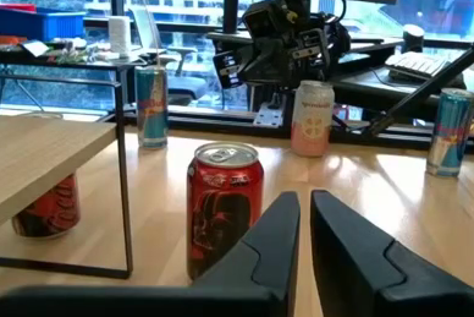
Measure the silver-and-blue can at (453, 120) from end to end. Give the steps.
Physical size ≈ 13.7 cm
Edges: (442, 175), (460, 90)
Size in the image = √((460 - 442)² + (175 - 90)²) = 87 px
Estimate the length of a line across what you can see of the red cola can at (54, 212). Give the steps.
Physical size ≈ 6.4 cm
Edges: (24, 235), (77, 196)
Size in the image = √((77 - 24)² + (235 - 196)²) = 66 px
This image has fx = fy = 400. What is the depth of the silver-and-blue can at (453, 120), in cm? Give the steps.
Depth = focal length · physical size / size in the image = 400 · 13.7 / 87 = 63.0 cm
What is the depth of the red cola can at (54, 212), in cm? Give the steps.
Depth = focal length · physical size / size in the image = 400 · 6.4 / 66 = 38.8 cm
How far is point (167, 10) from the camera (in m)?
3.342
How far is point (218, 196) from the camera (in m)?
0.312
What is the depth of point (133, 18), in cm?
307.9
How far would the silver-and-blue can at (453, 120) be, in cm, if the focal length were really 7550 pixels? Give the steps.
Depth = focal length · physical size / size in the image = 7550 · 13.7 / 87 = 1188.9 cm
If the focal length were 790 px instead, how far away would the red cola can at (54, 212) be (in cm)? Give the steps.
Depth = focal length · physical size / size in the image = 790 · 6.4 / 66 = 76.6 cm
